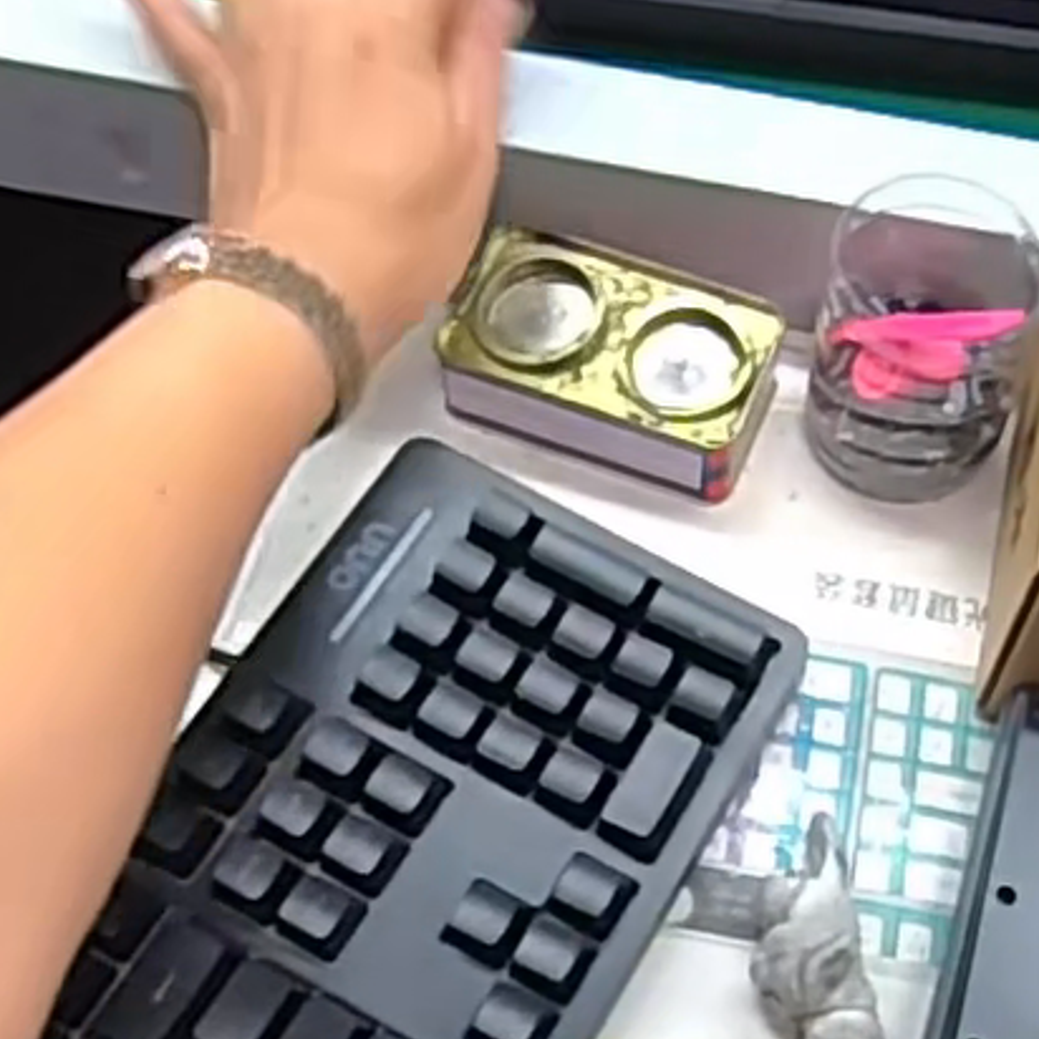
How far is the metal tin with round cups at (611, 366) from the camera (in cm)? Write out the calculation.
Edge pixels: (450, 304), (767, 413)
Physical size: about 10.5 cm
Size in the image = sqrt((767 - 450)^2 + (413 - 304)^2) = 335 px
Focal length: about 1540 px
Depth = focal length * physical size / size in the image = 1540 * 10.5 / 335 = 48.3 cm
